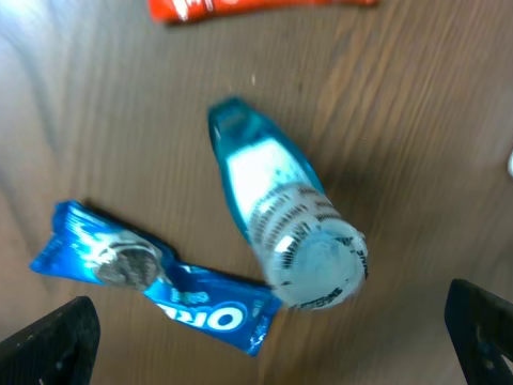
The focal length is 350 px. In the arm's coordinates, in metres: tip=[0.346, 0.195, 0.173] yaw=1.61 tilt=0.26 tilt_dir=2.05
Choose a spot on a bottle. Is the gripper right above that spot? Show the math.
Bottle: at (308, 245)
Where the gripper would land: (206, 164)
Gap right in the picture ≈ 0.016 m
Gap up in the picture ≈ 0.016 m (measured in the arm's xy plane; from this camera angle, the point appears below the landing spot)
Picture right, in the arm's axes = (cos(yaw), sin(yaw)) = (cos(1.61), sin(1.61)) = (-0.039, 0.999)
Picture up, in the arm's axes = (-sin(yaw), cos(yaw)) = (-0.999, -0.039)
Move = gap right × picture right + gap up × picture up = 0.016 × (-0.039, 0.999) + 0.016 × (-0.999, -0.039) = (-0.017, 0.015) m
Target = tip + move = (0.346, 0.195) + (-0.017, 0.015) = (0.329, 0.210) m
Distance to move = √((-0.017)² + 0.015²) = 0.023 m
Lined up (within 0.02 m)? 0.023 ≥ 0.02, so no
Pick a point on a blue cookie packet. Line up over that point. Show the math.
Blue cookie packet: at (100, 252)
Where the gripper would land: (206, 164)
Gap right in the picture ≈ -0.076 m
Gap up in the picture ≈ -0.051 m
Picture right, in the arm's axes = (cos(yaw), sin(yaw)) = (cos(1.61), sin(1.61)) = (-0.039, 0.999)
Picture up, in the arm's axes = (-sin(yaw), cos(yaw)) = (-0.999, -0.039)
Move = gap right × picture right + gap up × picture up = -0.076 × (-0.039, 0.999) + (-0.051) × (-0.999, -0.039) = (0.054, -0.074) m
Target = tip + move = (0.346, 0.195) + (0.054, -0.074) = (0.400, 0.121) m
Distance to move = √(0.054² + (-0.074)²) = 0.092 m
Lined up to begin with (within 0.02 m)? 0.092 ≥ 0.02, so no
